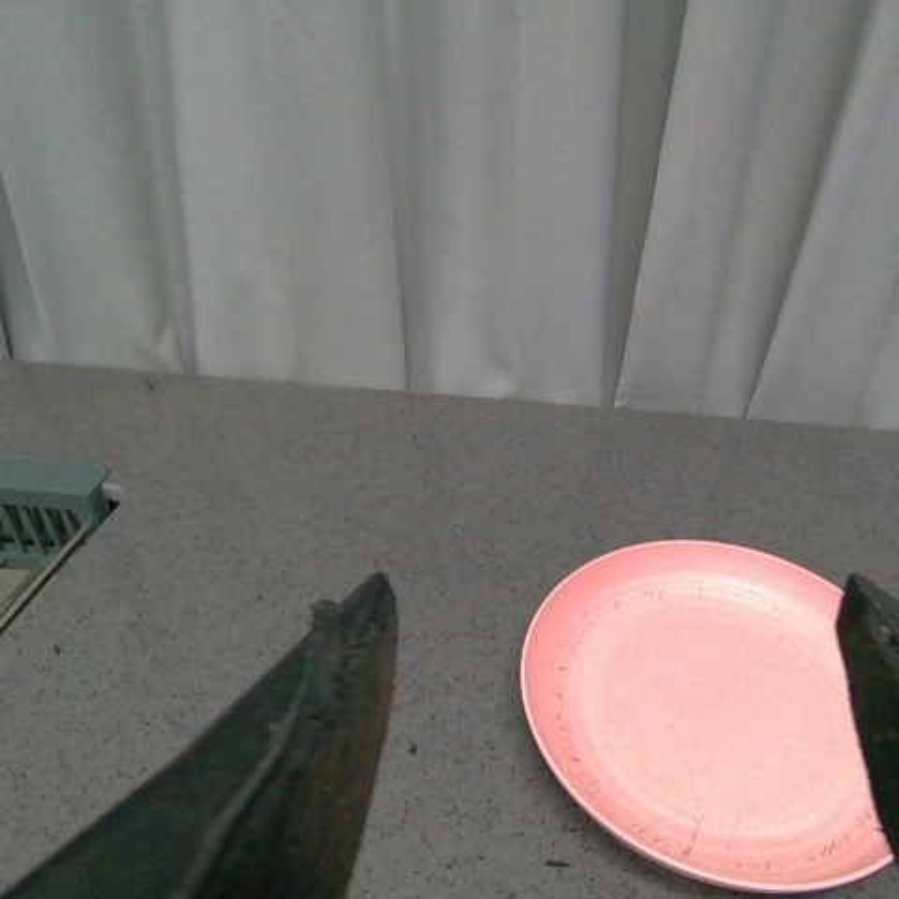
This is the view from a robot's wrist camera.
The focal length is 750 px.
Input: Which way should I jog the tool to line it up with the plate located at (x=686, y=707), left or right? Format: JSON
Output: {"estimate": "right"}
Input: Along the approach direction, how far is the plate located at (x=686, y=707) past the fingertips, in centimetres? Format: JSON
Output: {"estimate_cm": 21.6}
